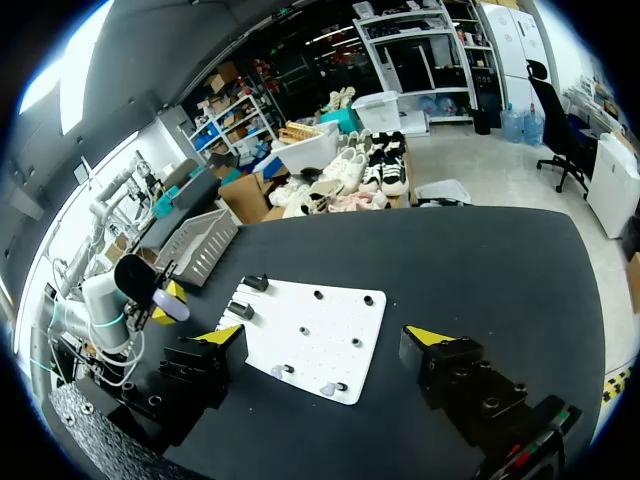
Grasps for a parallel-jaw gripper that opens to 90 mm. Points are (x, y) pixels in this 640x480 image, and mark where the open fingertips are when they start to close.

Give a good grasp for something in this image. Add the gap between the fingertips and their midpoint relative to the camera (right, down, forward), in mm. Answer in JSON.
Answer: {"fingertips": [[331, 404], [337, 376]], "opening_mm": 37, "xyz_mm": [12, 165, 209]}

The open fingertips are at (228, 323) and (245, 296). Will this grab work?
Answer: Yes

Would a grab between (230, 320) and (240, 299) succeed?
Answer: Yes

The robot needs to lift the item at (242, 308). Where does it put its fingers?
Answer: [[230, 313], [260, 318]]

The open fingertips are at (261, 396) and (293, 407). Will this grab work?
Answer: No

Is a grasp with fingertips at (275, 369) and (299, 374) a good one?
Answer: Yes

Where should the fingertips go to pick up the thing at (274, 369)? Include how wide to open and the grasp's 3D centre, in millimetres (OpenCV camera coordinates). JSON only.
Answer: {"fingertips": [[271, 364], [306, 375]], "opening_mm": 60, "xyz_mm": [-49, 160, 248]}

